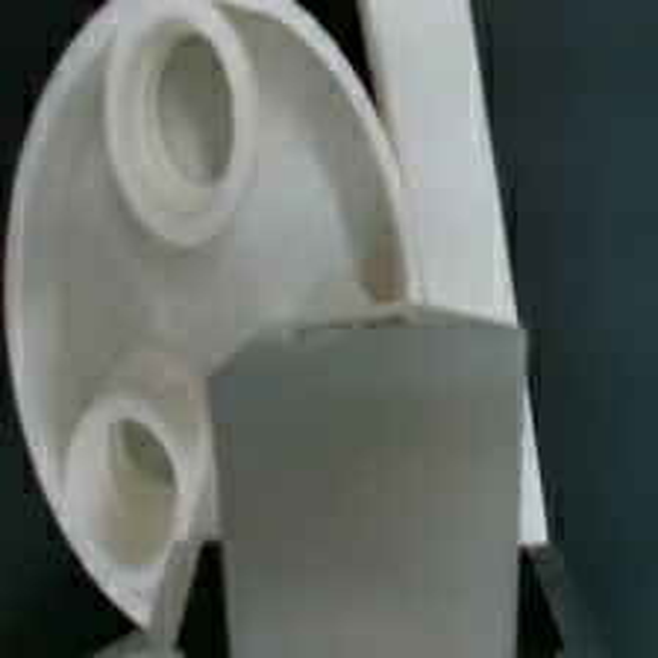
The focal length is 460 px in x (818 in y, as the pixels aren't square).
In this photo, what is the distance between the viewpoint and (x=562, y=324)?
0.487 ft

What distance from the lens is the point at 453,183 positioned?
10.9 centimetres

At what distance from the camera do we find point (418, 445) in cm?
6.5

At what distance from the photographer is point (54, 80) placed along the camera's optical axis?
102 mm

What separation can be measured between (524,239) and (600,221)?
0.92 inches

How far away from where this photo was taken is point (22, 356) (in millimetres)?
116

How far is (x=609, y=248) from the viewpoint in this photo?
0.144 m

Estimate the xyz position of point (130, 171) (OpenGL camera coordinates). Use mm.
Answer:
(-52, 22, -119)

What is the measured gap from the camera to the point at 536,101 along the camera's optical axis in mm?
135

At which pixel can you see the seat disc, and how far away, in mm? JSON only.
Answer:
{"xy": [280, 221], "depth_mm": 131}

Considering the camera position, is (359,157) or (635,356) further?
(635,356)

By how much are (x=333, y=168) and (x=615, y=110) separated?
0.084m

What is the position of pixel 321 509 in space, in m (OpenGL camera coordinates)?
(-0.002, -0.015, -0.065)

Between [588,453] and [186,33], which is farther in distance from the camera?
[588,453]

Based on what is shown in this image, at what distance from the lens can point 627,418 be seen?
0.511 feet

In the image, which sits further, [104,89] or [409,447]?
[104,89]

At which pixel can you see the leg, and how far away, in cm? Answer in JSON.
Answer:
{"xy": [368, 471], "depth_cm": 6.5}

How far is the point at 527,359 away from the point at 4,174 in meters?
0.160
